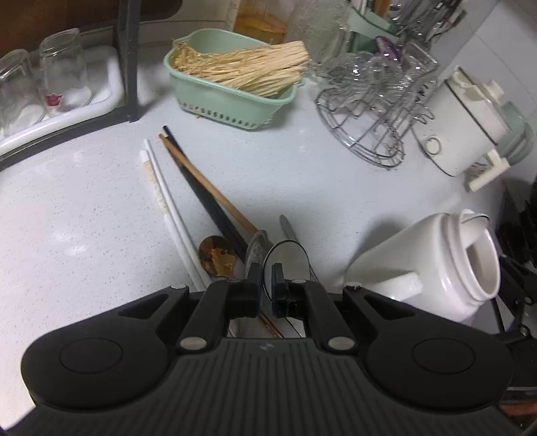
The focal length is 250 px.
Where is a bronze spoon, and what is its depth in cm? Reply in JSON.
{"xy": [215, 255], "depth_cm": 18.1}
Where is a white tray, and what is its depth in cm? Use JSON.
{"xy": [101, 104], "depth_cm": 19.2}
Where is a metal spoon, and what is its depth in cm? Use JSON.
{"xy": [257, 247], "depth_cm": 19.5}
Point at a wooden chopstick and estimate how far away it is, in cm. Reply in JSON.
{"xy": [212, 191], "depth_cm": 21.3}
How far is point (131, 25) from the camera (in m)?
0.135
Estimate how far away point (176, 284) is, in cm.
17.4
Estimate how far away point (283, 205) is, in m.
0.241
